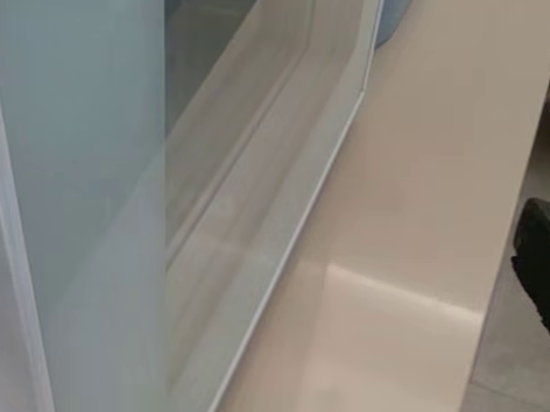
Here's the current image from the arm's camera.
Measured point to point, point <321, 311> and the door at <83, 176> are 28 centimeters apart.
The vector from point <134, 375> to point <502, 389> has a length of 146 centimeters.
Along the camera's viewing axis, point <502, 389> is 154 centimeters out.
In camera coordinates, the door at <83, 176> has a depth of 13 centimeters.
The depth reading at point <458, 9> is 69 centimeters.
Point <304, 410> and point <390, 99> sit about 28 centimeters from each other.
